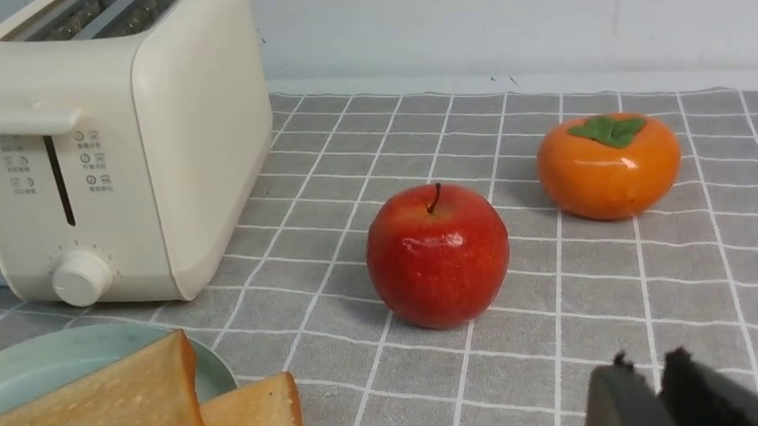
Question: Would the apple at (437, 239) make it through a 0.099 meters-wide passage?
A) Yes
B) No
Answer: A

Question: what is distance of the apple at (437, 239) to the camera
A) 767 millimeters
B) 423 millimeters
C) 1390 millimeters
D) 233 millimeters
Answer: B

